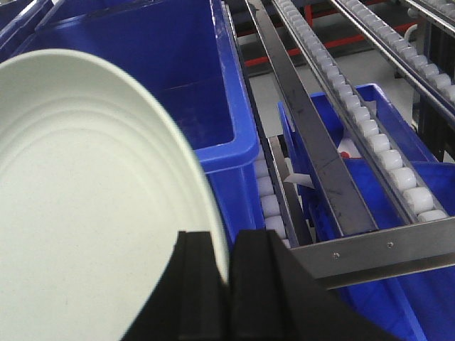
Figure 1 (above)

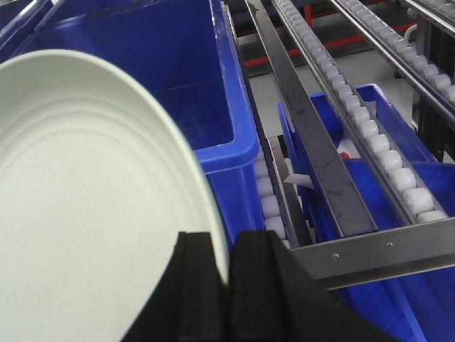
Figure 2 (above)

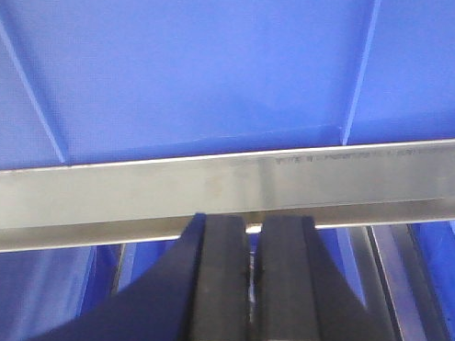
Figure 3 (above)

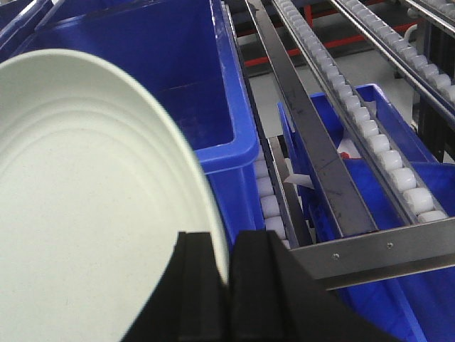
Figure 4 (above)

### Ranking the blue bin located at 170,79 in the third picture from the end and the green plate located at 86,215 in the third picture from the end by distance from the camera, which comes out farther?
The blue bin

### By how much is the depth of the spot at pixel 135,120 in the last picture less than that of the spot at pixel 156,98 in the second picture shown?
0.569 meters

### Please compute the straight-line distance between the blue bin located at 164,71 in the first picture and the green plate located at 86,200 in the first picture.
0.573 meters

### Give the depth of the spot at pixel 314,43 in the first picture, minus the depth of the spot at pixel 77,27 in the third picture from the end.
0.120 meters

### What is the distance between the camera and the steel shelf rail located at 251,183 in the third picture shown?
0.299 meters

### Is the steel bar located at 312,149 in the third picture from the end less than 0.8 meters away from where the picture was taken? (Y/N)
Y

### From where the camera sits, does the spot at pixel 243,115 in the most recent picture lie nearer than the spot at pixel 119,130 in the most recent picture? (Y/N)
N

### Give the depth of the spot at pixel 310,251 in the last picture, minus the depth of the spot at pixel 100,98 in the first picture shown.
0.218 meters

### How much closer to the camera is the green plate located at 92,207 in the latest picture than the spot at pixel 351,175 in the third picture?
0.139 meters

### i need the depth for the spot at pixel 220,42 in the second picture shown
0.430 meters

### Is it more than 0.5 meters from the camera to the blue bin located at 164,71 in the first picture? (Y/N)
Y

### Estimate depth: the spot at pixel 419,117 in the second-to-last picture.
0.305 meters

